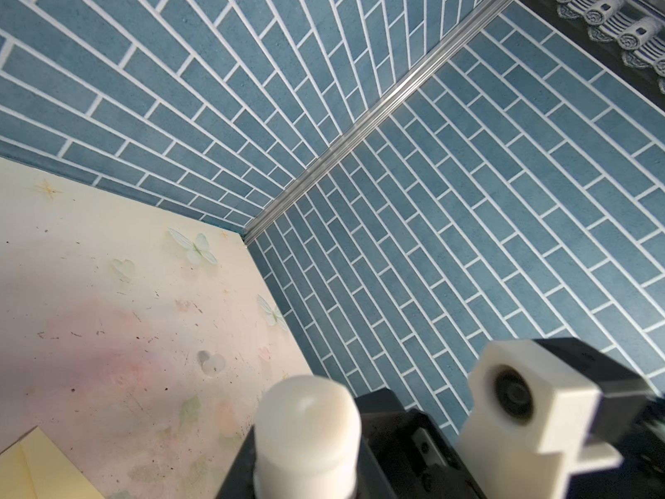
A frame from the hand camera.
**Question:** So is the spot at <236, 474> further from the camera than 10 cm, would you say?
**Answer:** no

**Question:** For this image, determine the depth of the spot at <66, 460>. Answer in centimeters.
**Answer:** 20.8 cm

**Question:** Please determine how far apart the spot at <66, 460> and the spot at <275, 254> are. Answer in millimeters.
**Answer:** 631 mm

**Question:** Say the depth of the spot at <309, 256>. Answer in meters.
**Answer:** 0.782 m

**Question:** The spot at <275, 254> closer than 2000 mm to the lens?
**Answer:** yes

